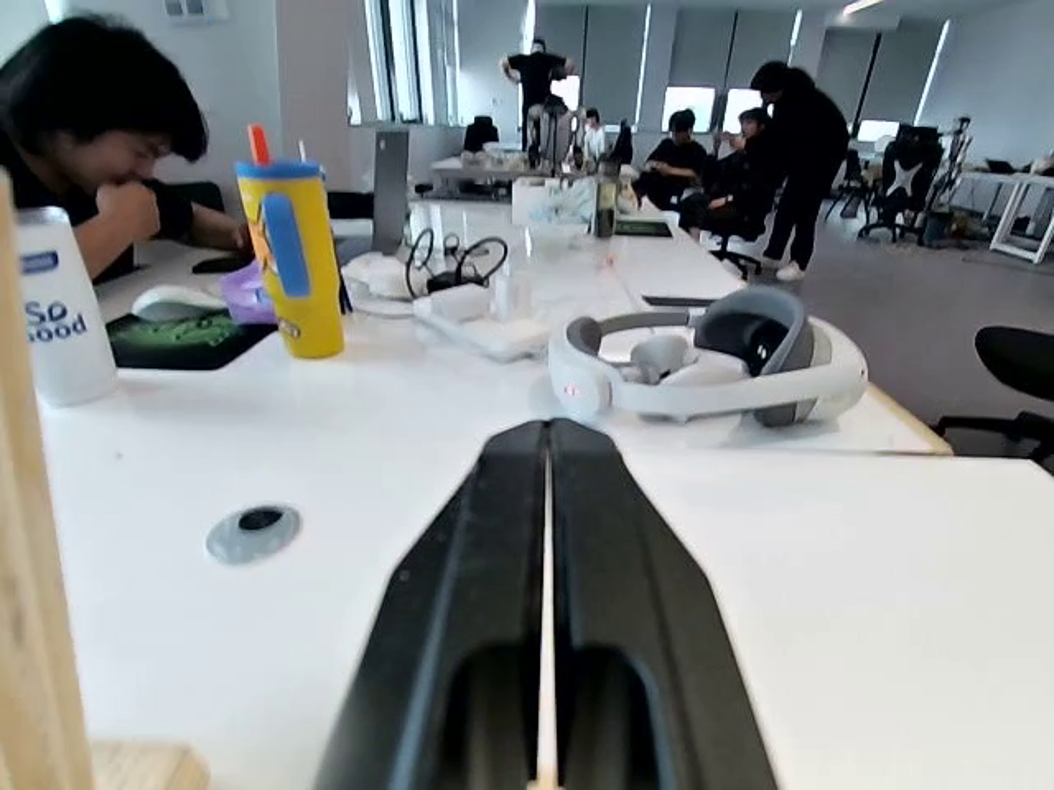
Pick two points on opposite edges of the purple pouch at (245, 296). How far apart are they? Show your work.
Physical size ≈ 7.0 cm
Edge pixels: (237, 272), (255, 323)
Size in the image = √((255 - 237)² + (323 - 272)²) = 54 px
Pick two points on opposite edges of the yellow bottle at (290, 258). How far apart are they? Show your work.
Physical size ≈ 7.8 cm
Edge pixels: (261, 264), (333, 250)
Size in the image = √((333 - 261)² + (264 - 250)²) = 73 px
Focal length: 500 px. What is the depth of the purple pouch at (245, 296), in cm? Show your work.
Depth = focal length · physical size / size in the image = 500 · 7.0 / 54 = 64.8 cm
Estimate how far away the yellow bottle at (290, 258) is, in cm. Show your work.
Depth = focal length · physical size / size in the image = 500 · 7.8 / 73 = 53.4 cm
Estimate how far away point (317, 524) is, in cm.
35.0
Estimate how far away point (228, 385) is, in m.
0.542
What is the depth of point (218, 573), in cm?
30.9
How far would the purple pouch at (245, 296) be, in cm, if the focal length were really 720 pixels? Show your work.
Depth = focal length · physical size / size in the image = 720 · 7.0 / 54 = 93.3 cm
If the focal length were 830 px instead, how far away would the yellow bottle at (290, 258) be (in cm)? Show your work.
Depth = focal length · physical size / size in the image = 830 · 7.8 / 73 = 88.7 cm
